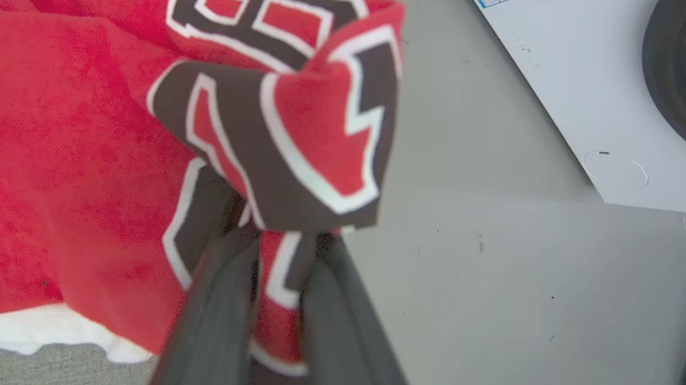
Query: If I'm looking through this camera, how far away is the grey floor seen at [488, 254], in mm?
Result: 823 mm
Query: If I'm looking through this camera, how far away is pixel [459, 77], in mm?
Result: 754 mm
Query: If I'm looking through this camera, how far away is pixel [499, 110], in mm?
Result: 810 mm
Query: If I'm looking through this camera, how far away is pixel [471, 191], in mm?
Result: 793 mm
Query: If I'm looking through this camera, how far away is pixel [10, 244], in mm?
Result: 116 mm
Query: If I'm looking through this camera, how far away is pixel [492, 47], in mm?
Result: 785 mm
